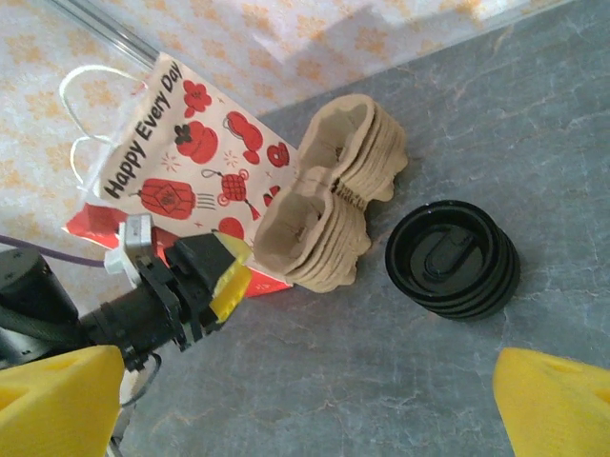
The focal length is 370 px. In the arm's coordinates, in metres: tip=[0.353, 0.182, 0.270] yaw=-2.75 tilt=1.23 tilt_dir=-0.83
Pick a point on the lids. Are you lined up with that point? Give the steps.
Lids: pixel (453, 260)
Going straight down, the gripper lands at: (582, 446)
Gap right in the picture ≈ -0.029 m
Gap up in the picture ≈ 0.128 m
Picture right, in the arm's axes = (cos(yaw), sin(yaw)) = (cos(-2.75), sin(-2.75)) = (-0.924, -0.382)
Picture up, in the arm's axes = (-sin(yaw), cos(yaw)) = (0.382, -0.924)
Move = gap right × picture right + gap up × picture up = -0.029 × (-0.924, -0.382) + 0.128 × (0.382, -0.924) = (0.076, -0.107) m
New position = tip + move = (0.353, 0.182) + (0.076, -0.107) = (0.429, 0.075) m
Length of the move = √(0.076² + (-0.107)²) = 0.131 m
Lined up (within 0.02 m)? 0.131 ≥ 0.02, so no
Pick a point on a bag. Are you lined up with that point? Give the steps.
Bag: pixel (182, 162)
Going straight down, the gripper lands at: (582, 446)
Gap right in the picture ≈ -0.245 m
Gap up in the picture ≈ 0.286 m
Picture right, in the arm's axes = (cos(yaw), sin(yaw)) = (cos(-2.75), sin(-2.75)) = (-0.924, -0.382)
Picture up, in the arm's axes = (-sin(yaw), cos(yaw)) = (0.382, -0.924)
Move = gap right × picture right + gap up × picture up = -0.245 × (-0.924, -0.382) + 0.286 × (0.382, -0.924) = (0.336, -0.171) m
New position = tip + move = (0.353, 0.182) + (0.336, -0.171) = (0.689, 0.011) m
Length of the move = √(0.336² + (-0.171)²) = 0.377 m
Lined up (within 0.02 m)? 0.377 ≥ 0.02, so no
